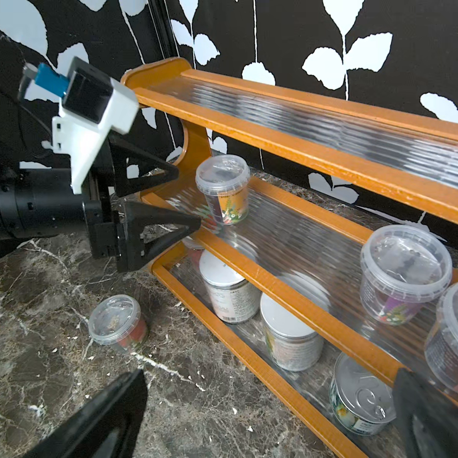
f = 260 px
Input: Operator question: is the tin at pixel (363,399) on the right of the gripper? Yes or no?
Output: Yes.
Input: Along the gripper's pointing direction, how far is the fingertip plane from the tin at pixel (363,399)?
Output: 110 mm.
